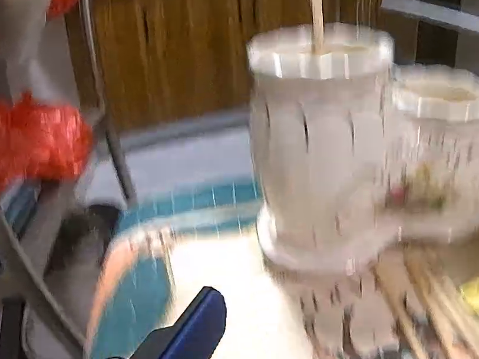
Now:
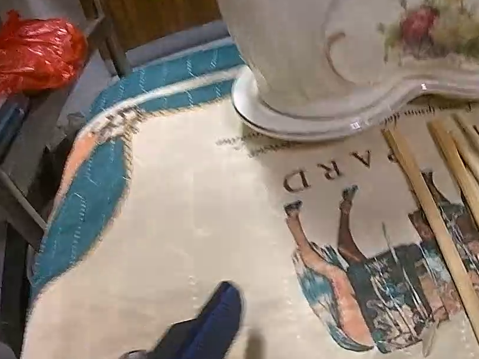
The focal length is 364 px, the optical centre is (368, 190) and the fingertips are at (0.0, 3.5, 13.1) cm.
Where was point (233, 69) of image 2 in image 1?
[251, 206]
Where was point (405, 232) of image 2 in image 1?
[387, 337]
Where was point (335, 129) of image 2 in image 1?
[337, 264]
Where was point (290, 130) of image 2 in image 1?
[304, 265]
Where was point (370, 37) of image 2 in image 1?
[365, 205]
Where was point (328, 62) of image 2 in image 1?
[336, 222]
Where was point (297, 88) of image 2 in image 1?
[312, 238]
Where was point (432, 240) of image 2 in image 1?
[406, 342]
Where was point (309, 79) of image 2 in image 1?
[321, 233]
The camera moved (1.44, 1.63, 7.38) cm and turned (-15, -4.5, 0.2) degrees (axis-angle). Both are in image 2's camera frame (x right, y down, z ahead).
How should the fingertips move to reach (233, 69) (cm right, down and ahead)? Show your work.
Same point in image 1: (251, 206)
Lens distortion: too large to triangulate
Depth ≈ 22.8 cm
Right of the camera ≈ -9.2 cm
Down from the camera ≈ -8.3 cm
Offset = (right, down, depth) - fingertips = (-9.2, -8.3, 22.8) - (0.0, 3.5, 13.1) = (-9.2, -11.8, 9.7) cm
Between the fingers? no
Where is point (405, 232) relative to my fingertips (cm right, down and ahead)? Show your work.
Same point in image 1: (387, 337)
Lens distortion: too large to triangulate
Depth ≈ 15.3 cm
Right of the camera = (x - centre x) · depth / focal length = (405 - 368) · 15.3 / 364 = 1.6 cm
Down from the camera = (y - centre y) · depth / focal length = (232 - 190) · 15.3 / 364 = 1.8 cm
Offset = (right, down, depth) - fingertips = (1.6, 1.8, 15.3) - (0.0, 3.5, 13.1) = (1.6, -1.7, 2.2) cm
Between the fingers? no
